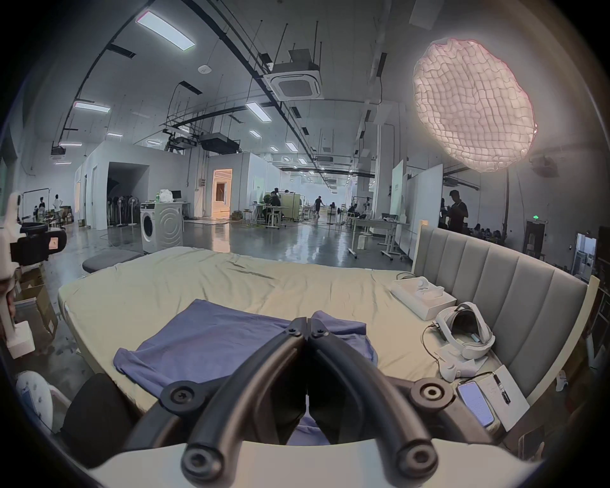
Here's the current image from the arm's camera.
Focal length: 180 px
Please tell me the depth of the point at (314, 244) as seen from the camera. around 4.184 m
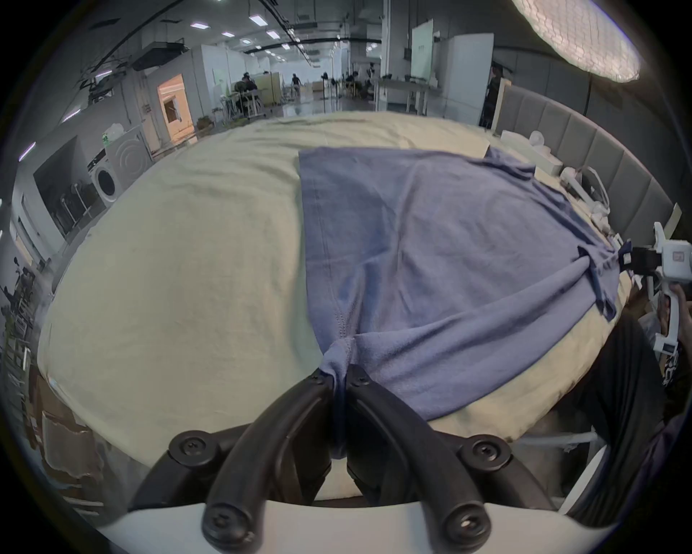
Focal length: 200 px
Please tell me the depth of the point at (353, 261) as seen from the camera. around 0.177 m
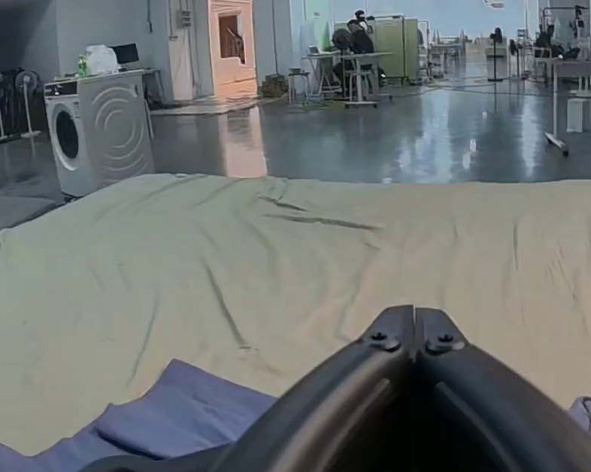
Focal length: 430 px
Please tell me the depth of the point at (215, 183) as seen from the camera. around 1.418 m
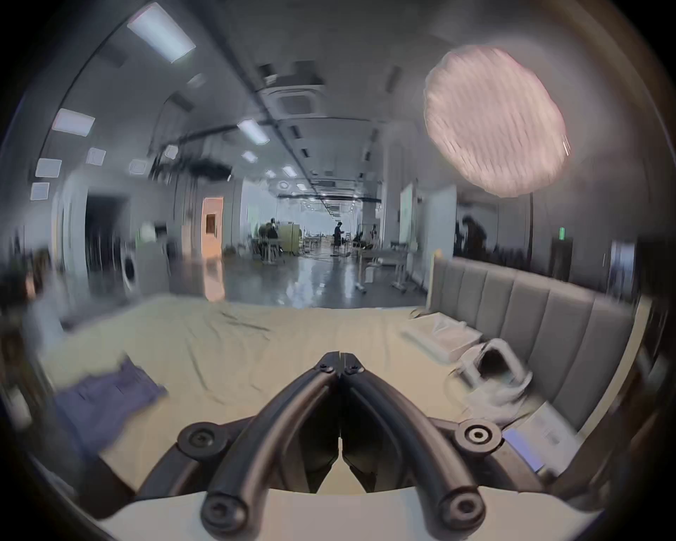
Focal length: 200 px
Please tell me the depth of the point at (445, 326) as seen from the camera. around 0.721 m
